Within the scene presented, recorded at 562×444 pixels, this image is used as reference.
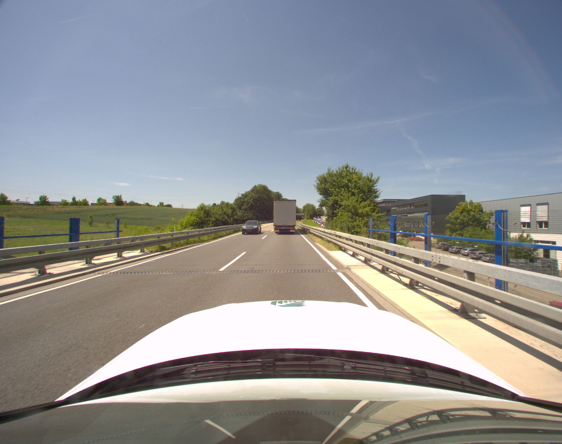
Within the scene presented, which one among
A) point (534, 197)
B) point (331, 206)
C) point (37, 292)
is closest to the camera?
point (37, 292)

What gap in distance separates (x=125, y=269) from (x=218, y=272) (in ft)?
10.8

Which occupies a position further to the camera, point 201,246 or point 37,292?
point 201,246

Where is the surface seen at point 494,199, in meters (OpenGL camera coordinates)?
(53.95, 5.34, -54.27)

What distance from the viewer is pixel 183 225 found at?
45323 millimetres

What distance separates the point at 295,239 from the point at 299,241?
113 cm

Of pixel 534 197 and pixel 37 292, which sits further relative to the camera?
pixel 534 197

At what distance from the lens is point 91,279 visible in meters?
5.79

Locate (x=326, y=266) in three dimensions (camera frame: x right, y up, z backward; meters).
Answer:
(1.37, -1.48, -6.94)

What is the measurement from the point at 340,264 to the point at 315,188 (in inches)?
964

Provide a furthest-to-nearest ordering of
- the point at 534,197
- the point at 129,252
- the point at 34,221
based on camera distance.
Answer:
the point at 34,221 > the point at 534,197 > the point at 129,252

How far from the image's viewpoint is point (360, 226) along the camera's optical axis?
70.7ft

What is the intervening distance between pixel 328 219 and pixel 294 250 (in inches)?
743

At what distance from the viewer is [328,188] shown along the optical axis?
28589 mm

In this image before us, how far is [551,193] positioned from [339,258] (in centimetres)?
6217

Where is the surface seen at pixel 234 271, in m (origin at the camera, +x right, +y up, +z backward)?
(-1.53, -1.52, -6.39)

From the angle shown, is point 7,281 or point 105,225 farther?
point 105,225

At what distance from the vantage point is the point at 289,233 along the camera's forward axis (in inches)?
994

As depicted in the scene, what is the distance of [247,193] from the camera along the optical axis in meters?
75.3

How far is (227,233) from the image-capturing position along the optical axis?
2452 centimetres

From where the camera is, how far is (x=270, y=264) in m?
7.34

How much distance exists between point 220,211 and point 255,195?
25950mm

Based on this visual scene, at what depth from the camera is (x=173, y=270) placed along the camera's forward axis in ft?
21.9
